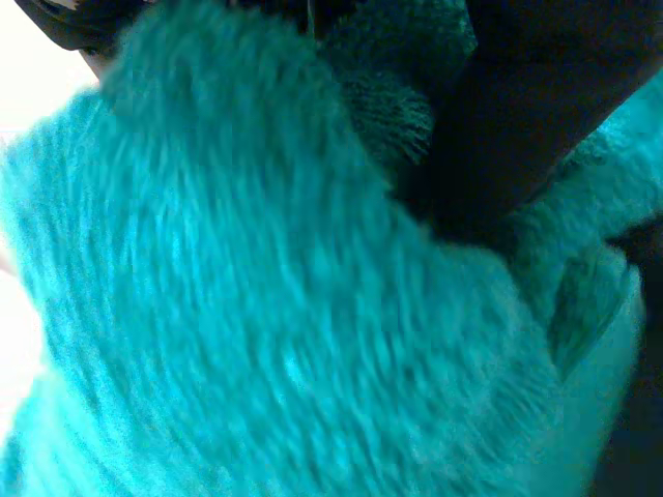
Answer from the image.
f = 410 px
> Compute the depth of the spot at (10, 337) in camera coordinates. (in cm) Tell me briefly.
Roughly 33.5 centimeters.
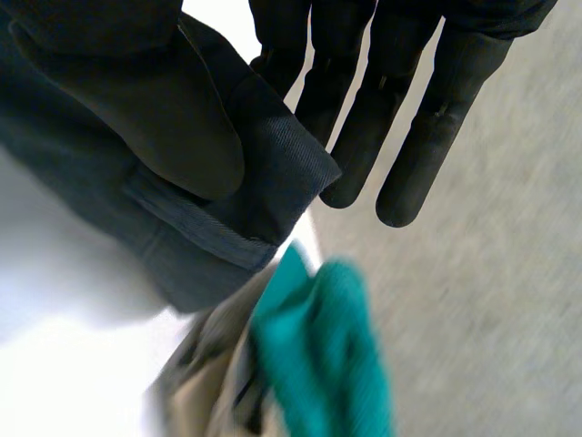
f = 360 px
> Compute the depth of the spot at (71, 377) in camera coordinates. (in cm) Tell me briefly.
Roughly 20.4 centimeters.
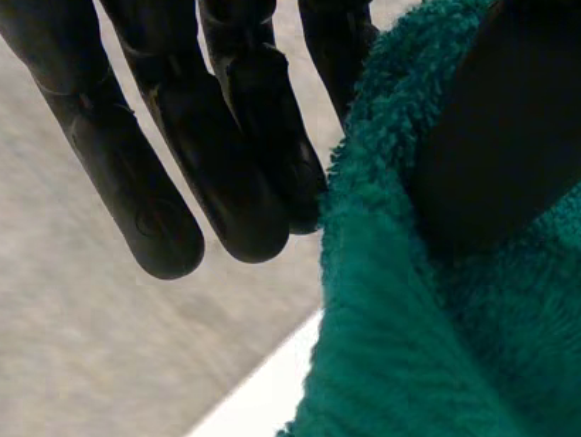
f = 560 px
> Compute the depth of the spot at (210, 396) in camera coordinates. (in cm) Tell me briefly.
Roughly 66.9 centimeters.
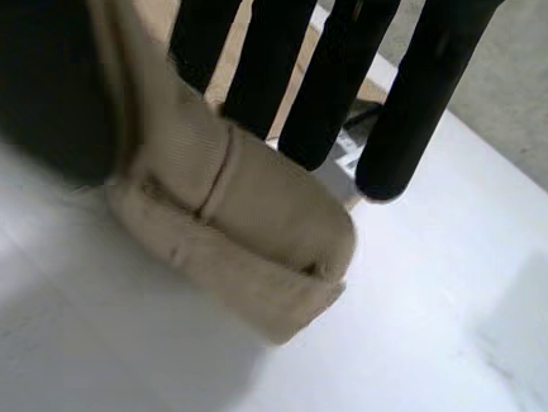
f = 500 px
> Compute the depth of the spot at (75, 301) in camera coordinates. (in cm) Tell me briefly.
Roughly 15.6 centimeters.
